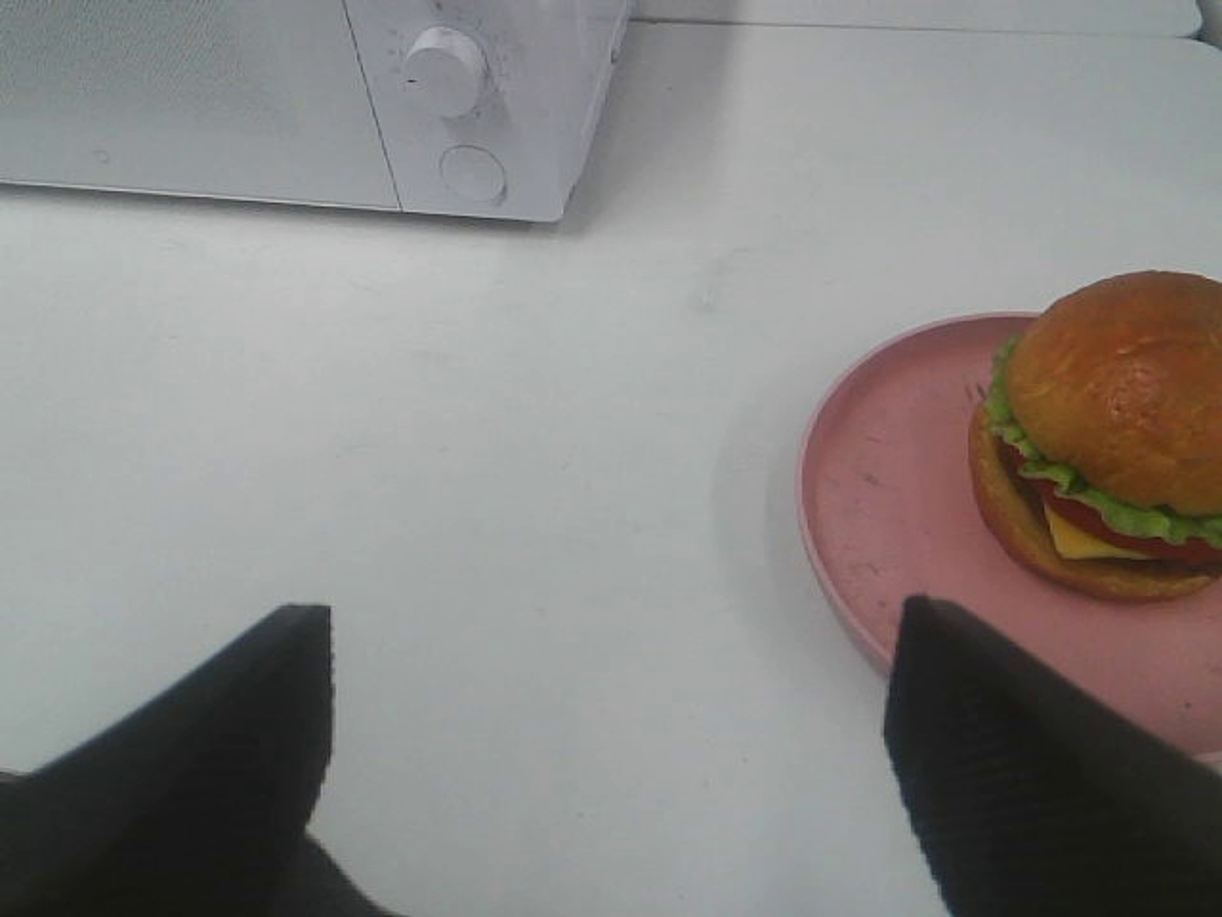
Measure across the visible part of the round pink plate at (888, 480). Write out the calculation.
Actual size ≈ 16.2 cm
Opposite edges: (856, 369), (1108, 702)
Size in the image = √((1108 - 856)² + (702 - 369)²) = 418 px
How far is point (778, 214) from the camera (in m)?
0.548
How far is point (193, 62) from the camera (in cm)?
48.6
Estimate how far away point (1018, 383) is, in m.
0.351
